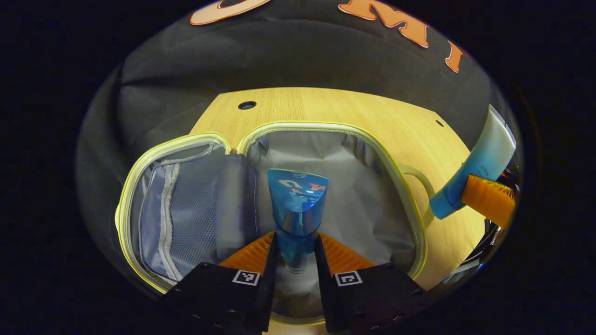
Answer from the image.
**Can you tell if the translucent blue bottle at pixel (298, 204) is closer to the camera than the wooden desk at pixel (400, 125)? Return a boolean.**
True

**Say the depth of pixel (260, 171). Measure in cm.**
25.0

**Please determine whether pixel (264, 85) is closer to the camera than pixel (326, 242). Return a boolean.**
False

